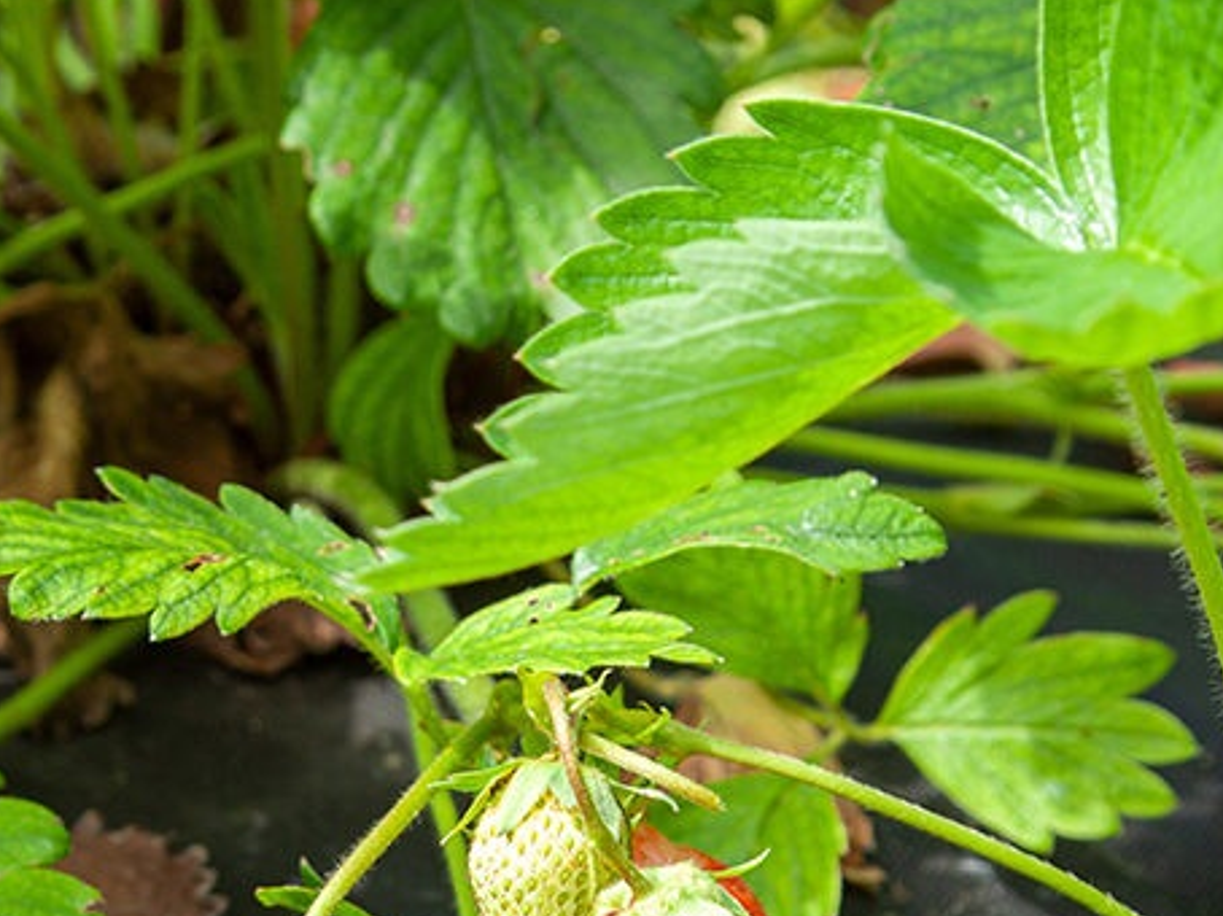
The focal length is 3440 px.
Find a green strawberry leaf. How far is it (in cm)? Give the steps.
Pixel: (690, 343)
Edge pixels: (389, 585), (884, 133)
Apparent size = √((884 - 389)² + (585 - 133)²) = 670 px
Actual size ≈ 6.4 cm
Distance = focal length · actual size / apparent size = 3440 · 6.4 / 670 = 32.9 cm
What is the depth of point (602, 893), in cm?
38.2
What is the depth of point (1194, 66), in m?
0.318
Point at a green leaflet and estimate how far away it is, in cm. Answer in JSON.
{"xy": [1132, 146], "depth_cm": 32.7}
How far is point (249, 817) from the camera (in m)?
0.536
